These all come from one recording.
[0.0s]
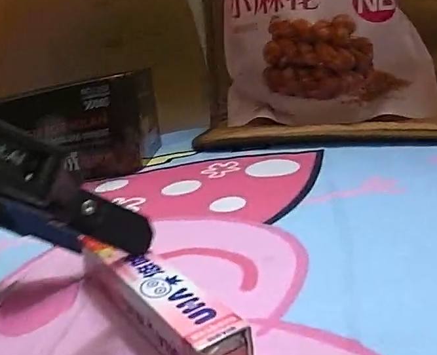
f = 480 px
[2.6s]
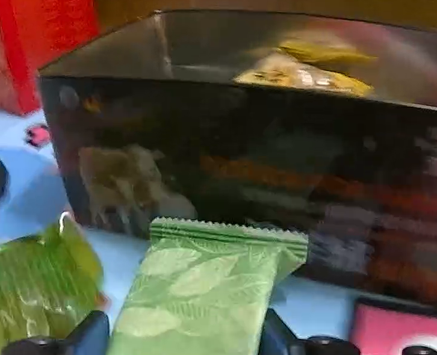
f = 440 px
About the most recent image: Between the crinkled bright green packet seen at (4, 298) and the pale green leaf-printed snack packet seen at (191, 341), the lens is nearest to the pale green leaf-printed snack packet.
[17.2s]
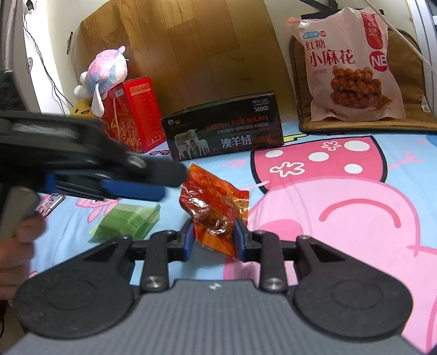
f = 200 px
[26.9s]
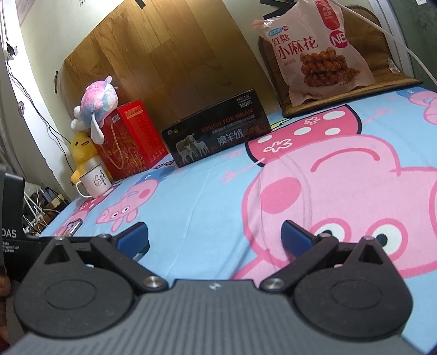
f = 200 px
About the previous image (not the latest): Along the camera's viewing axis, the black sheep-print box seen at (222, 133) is 327 mm out.
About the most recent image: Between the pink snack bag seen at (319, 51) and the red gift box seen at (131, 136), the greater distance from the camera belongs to the red gift box.
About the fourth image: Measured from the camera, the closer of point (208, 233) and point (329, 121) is point (208, 233).
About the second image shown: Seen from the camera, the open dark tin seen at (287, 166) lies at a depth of 157 mm.
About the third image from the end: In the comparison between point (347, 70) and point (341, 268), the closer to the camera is point (341, 268).
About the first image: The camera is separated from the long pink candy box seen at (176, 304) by 145 mm.
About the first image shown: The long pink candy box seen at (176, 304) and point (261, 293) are 68 mm apart.
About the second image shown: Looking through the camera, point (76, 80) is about 176 mm away.
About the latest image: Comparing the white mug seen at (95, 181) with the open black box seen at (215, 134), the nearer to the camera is the open black box.
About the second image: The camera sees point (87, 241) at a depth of 211 mm.
